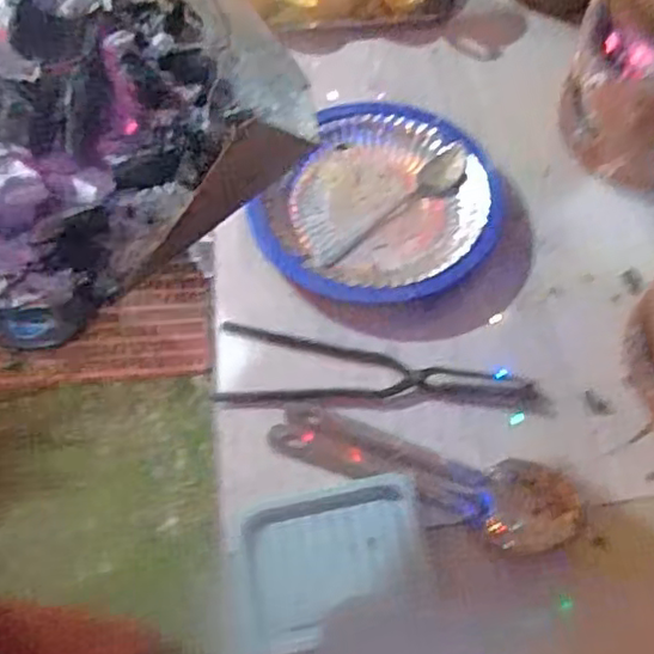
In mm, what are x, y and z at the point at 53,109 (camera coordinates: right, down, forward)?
(-148, -118, 394)

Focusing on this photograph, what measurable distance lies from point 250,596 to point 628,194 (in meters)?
0.534

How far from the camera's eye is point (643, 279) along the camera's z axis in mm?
698

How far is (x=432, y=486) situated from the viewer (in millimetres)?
615

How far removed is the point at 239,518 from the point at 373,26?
2.010 ft

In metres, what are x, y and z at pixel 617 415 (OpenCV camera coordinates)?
(0.265, 0.081, 0.643)

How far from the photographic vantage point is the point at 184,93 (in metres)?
0.441

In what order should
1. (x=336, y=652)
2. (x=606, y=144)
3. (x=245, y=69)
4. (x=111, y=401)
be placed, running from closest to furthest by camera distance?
(x=245, y=69) < (x=336, y=652) < (x=606, y=144) < (x=111, y=401)

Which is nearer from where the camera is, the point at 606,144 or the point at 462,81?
the point at 606,144

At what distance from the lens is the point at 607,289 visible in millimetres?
698

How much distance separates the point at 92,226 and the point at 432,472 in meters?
0.358

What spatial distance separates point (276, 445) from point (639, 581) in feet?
1.023

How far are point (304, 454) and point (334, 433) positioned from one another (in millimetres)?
32

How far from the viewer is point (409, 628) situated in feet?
1.842

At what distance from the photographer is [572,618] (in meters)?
0.540

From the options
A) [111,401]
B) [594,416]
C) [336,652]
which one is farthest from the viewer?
[111,401]

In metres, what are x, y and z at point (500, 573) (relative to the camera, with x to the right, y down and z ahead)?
(0.136, 0.192, 0.565)

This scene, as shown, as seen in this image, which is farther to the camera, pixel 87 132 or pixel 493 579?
pixel 493 579

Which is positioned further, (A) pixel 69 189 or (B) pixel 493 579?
(B) pixel 493 579

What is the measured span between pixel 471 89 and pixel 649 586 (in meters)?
0.598

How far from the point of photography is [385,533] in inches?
23.50

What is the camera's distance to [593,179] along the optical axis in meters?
0.749

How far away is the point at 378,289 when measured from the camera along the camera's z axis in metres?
0.670
